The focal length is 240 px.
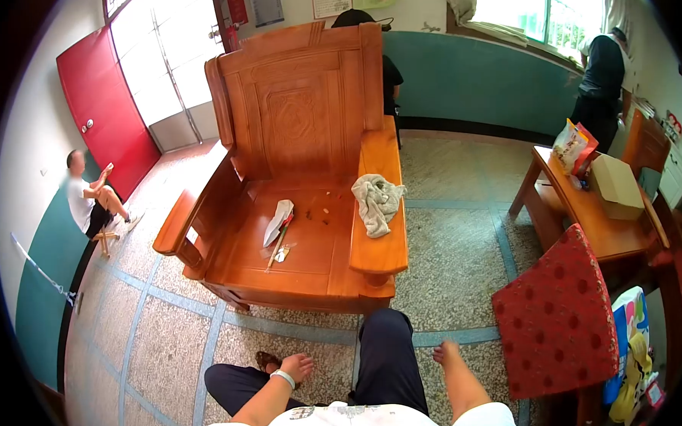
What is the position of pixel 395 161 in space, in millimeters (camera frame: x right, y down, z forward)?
(168, -159, 699)

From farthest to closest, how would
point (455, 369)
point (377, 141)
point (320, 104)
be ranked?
1. point (320, 104)
2. point (377, 141)
3. point (455, 369)

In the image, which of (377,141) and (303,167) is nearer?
(377,141)

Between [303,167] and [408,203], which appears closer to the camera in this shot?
[303,167]

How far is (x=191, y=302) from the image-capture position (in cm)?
112.0

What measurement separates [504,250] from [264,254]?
1.209m

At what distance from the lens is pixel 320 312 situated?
1.020 meters

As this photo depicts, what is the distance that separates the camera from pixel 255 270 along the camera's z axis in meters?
0.762

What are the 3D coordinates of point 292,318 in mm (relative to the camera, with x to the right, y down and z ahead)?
(-234, 495, 1017)

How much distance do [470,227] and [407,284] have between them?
52.8 cm

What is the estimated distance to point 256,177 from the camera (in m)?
1.050

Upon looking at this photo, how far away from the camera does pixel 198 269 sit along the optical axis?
29.83 inches

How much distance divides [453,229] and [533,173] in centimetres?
57.4

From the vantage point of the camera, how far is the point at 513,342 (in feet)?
2.191

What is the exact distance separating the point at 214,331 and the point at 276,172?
89.2cm

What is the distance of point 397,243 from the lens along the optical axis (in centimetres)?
51.1

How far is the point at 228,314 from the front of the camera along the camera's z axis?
1055mm

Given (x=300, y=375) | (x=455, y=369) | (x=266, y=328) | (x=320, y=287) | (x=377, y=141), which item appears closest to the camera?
(x=455, y=369)

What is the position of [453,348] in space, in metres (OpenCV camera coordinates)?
(0.292, 0.358, 0.492)

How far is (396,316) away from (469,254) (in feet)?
2.467

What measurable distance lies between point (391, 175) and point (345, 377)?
0.817 meters

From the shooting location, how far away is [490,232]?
1148 millimetres

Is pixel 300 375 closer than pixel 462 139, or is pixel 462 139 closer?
pixel 300 375
